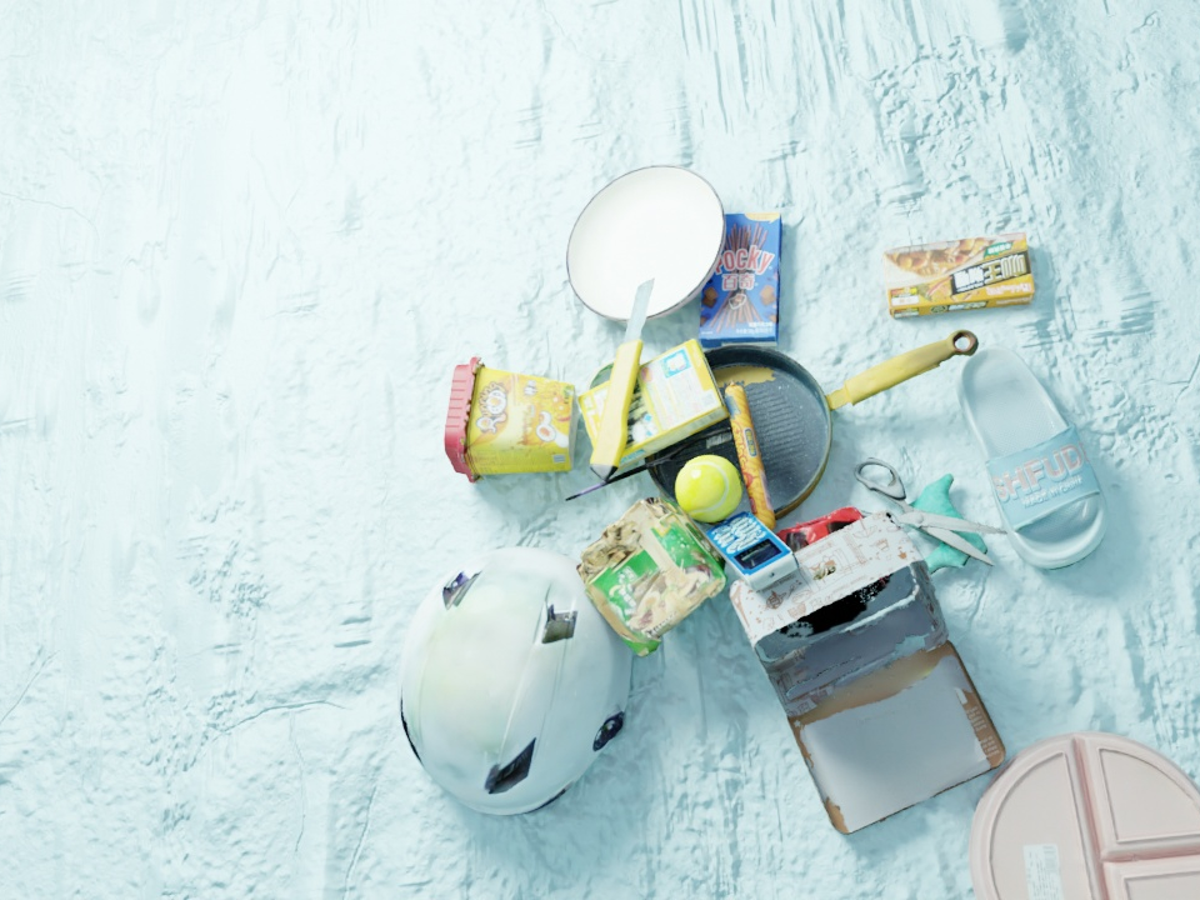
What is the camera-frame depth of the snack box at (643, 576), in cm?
110.7
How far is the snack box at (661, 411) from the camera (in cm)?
117.6
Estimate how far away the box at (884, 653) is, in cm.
107.1
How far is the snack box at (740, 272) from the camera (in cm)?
126.3
